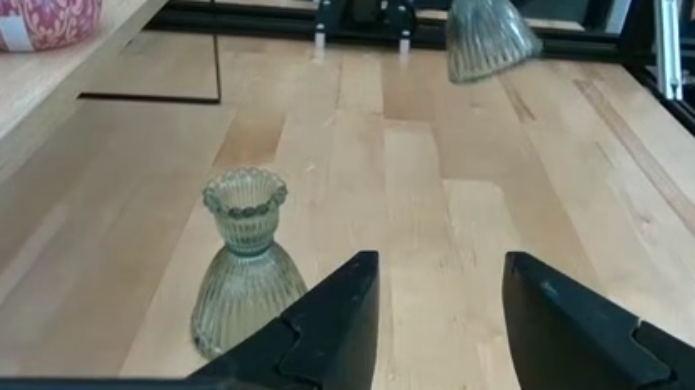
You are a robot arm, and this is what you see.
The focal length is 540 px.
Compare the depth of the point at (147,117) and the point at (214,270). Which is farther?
the point at (147,117)
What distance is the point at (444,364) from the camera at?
29.8 centimeters
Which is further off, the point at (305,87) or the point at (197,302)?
the point at (305,87)
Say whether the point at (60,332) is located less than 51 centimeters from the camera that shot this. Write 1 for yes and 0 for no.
1
